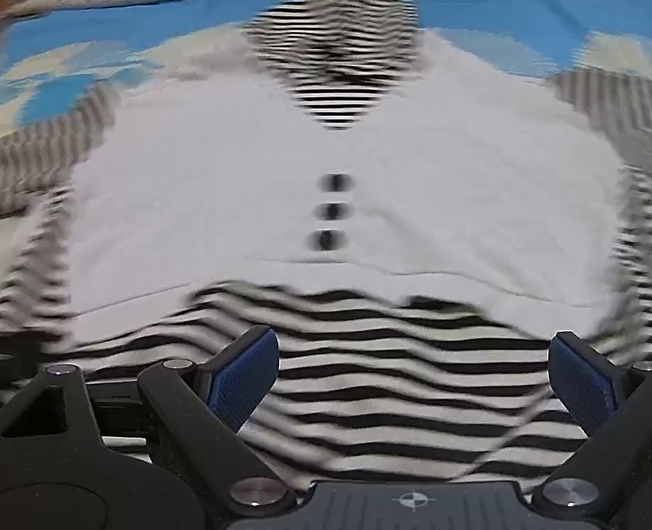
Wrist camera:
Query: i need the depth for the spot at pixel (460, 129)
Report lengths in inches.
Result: around 17.7 inches
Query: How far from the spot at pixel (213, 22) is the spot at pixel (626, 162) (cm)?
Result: around 62.6 centimeters
